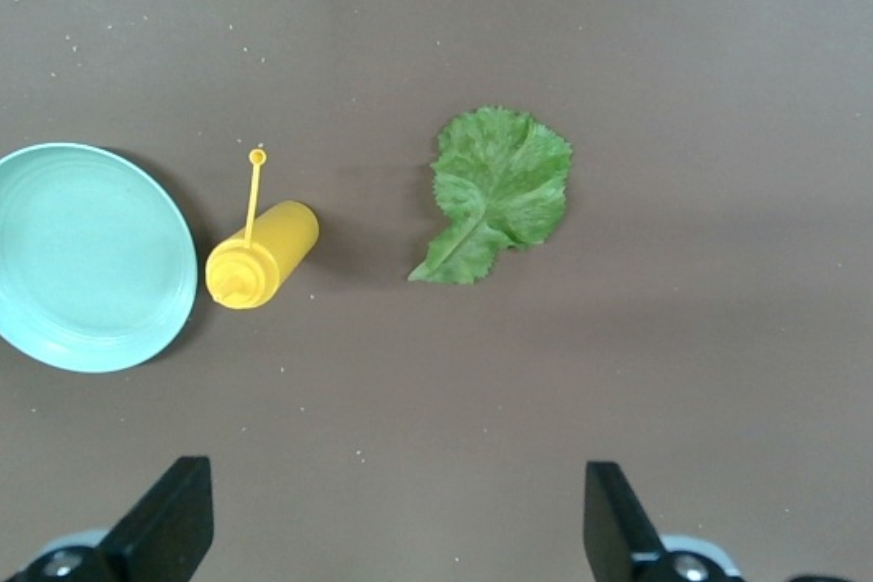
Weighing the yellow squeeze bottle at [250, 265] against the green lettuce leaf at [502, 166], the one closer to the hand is the yellow squeeze bottle.
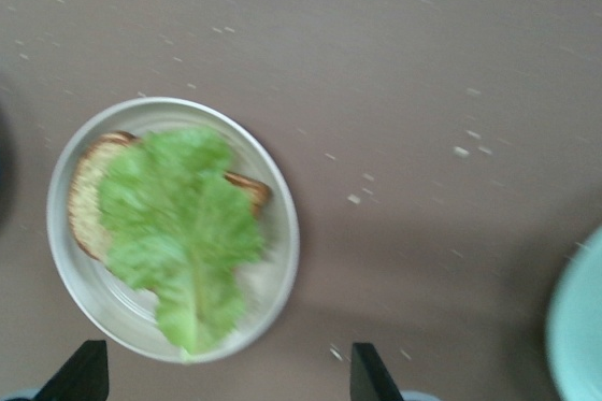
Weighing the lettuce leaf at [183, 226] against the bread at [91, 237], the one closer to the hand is the lettuce leaf.
